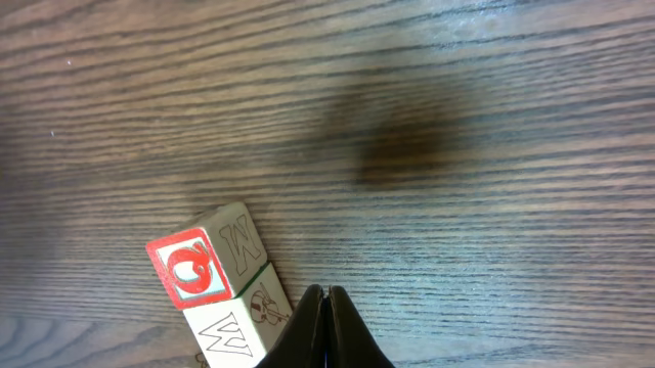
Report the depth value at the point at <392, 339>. 0.144 metres
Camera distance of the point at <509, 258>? 0.122 metres
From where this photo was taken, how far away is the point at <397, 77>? 0.116 metres
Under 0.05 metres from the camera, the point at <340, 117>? No
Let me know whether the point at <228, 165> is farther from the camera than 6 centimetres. Yes
